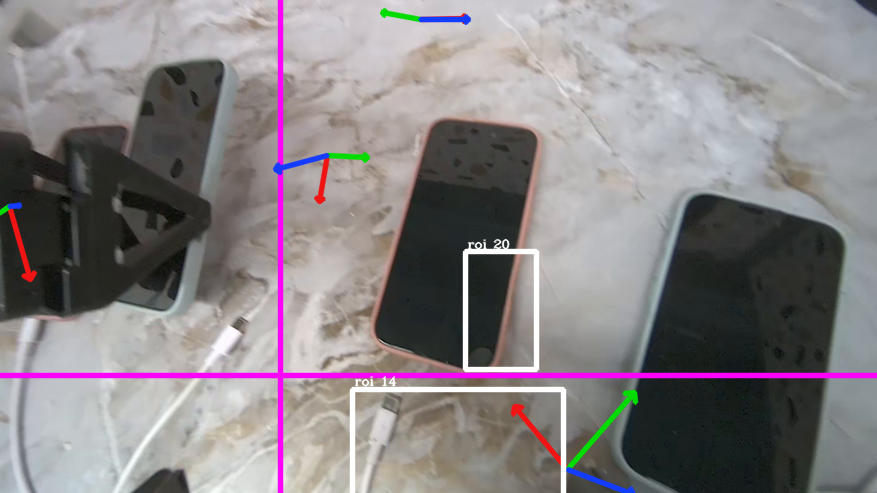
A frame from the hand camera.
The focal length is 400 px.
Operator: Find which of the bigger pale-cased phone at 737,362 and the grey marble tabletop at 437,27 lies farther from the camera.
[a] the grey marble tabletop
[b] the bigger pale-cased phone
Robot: [a]
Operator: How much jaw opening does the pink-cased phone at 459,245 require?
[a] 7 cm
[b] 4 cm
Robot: [a]
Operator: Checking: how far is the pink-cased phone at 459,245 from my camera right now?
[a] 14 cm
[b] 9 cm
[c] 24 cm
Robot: [c]
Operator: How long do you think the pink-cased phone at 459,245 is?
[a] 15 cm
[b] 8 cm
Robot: [a]
